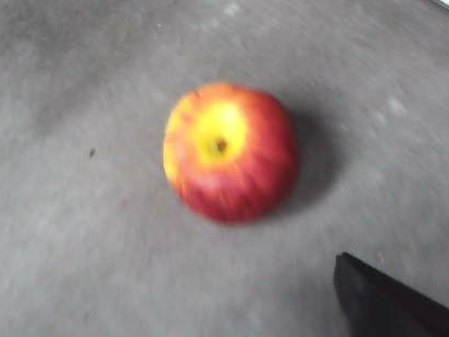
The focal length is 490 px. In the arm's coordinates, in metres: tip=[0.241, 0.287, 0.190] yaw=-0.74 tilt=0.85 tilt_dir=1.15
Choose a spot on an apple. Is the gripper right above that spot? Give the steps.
Apple: at (231, 159)
Going straight down, the gripper lands at: (258, 326)
Gap right in the image ≈ 0.002 m
Gap up in the image ≈ 0.069 m
Image right, in the arm's axes = (cos(yaw), sin(yaw)) = (cos(-0.74), sin(-0.74)) = (0.738, -0.674)
Image up, in the arm's axes = (-sin(yaw), cos(yaw)) = (0.674, 0.738)
Move = gap right * image right + gap up * image up = 0.002 * (0.738, -0.674) + 0.069 * (0.674, 0.738) = (0.048, 0.050) m
Target = tip + move = (0.241, 0.287) + (0.048, 0.050) = (0.289, 0.337) m
Length of the move = sqrt(0.048^2 + 0.050^2) = 0.069 m
Lined up (within 0.02 m)? 0.069 >= 0.02, so no
